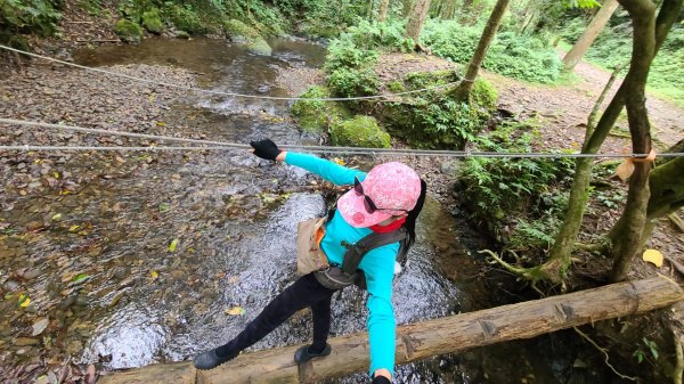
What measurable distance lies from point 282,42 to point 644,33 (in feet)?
54.0

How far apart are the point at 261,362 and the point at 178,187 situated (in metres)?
3.52

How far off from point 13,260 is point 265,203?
3.05 m

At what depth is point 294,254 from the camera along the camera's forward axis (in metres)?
4.94

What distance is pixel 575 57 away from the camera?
40.0ft

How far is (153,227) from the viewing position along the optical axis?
4.62 metres

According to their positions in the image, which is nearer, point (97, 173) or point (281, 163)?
point (97, 173)

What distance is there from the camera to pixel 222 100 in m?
8.68

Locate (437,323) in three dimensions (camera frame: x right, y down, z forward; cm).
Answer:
(94, 129, 337)

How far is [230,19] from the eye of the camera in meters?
15.5

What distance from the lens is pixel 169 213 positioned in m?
4.89

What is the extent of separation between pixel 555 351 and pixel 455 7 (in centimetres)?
2466

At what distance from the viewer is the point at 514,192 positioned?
5.73 metres

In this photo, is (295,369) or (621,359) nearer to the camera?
(295,369)

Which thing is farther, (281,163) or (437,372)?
(281,163)

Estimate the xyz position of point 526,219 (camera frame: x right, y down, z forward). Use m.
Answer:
(3.01, 0.45, 5.57)

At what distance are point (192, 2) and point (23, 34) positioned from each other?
7.91 m

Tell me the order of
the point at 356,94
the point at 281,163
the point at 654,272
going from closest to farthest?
the point at 654,272, the point at 281,163, the point at 356,94

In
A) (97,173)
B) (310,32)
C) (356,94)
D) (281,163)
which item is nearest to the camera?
(97,173)

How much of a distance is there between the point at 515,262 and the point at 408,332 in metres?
2.71

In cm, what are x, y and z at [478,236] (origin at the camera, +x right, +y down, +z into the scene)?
(238, 78, 597)

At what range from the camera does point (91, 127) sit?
596 centimetres

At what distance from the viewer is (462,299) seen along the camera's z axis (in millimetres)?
4883
